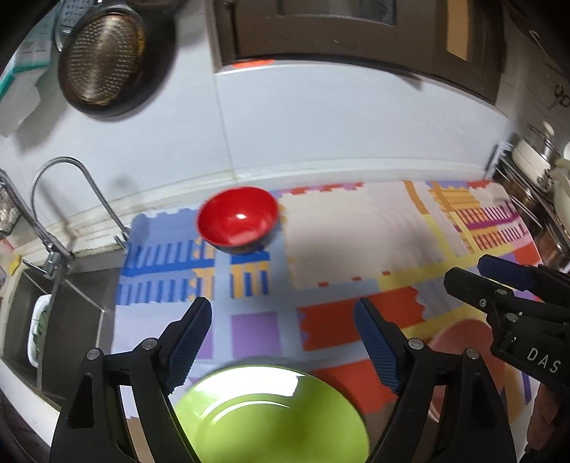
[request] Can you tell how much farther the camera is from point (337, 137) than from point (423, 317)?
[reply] 4.1 in
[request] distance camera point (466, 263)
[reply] 11.0 in
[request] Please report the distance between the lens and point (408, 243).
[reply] 12.4 in
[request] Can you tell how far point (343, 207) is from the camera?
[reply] 14.4 in
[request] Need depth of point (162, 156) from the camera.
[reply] 12.4 in
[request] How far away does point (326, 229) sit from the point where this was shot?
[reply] 13.4 in
